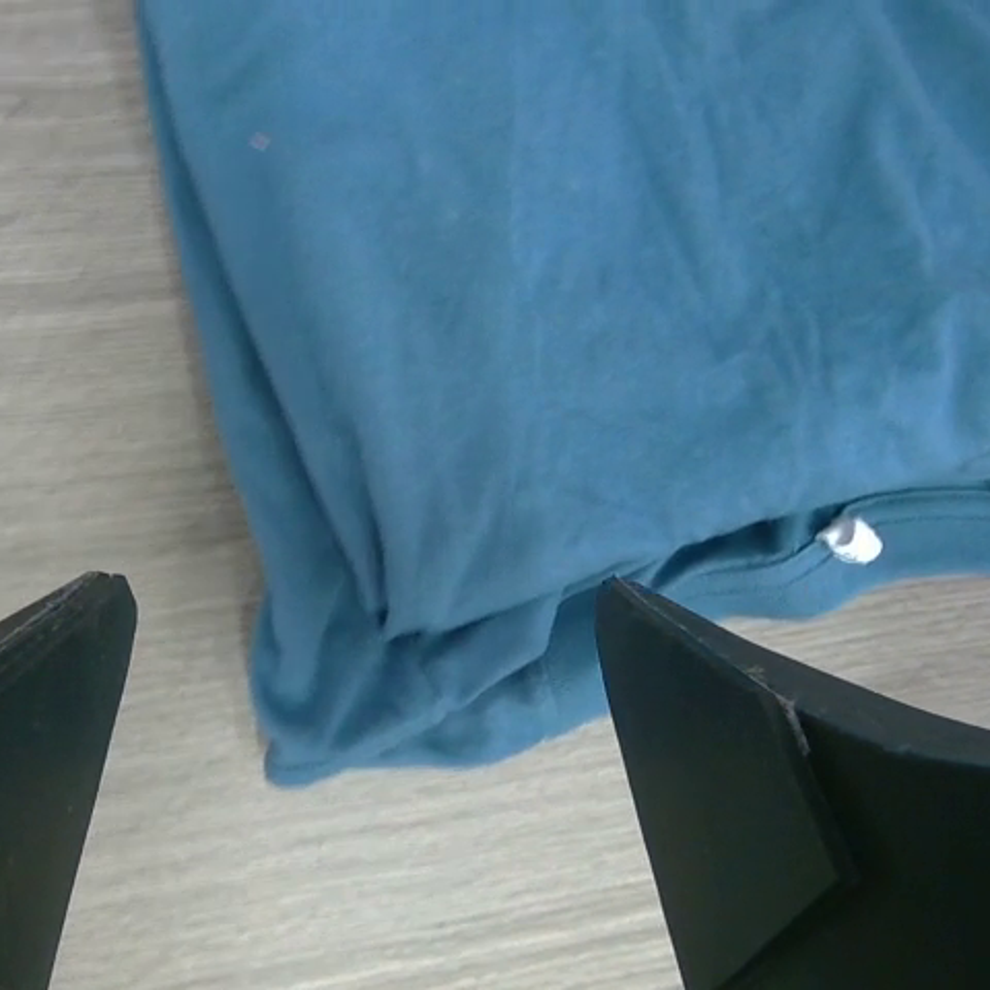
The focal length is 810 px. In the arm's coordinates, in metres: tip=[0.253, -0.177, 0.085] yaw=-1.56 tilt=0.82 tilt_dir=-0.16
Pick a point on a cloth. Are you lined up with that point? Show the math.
Cloth: pixel (582, 293)
Going straight down, the gripper lands at: (329, 562)
Gap right in the image ≈ 0.061 m
Gap up in the image ≈ 0.065 m
Image right, in the arm's axes = (cos(yaw), sin(yaw)) = (cos(-1.56), sin(-1.56)) = (0.011, -1.000)
Image up, in the arm's axes = (-sin(yaw), cos(yaw)) = (1.000, 0.011)
Move = gap right × image right + gap up × image up = 0.061 × (0.011, -1.000) + 0.065 × (1.000, 0.011) = (0.066, -0.060) m
Target = tip + move = (0.253, -0.177) + (0.066, -0.060) = (0.319, -0.237) m
Length of the move = √(0.066² + (-0.060)²) = 0.089 m
Lined up (within 0.02 m)? 0.089 ≥ 0.02, so no
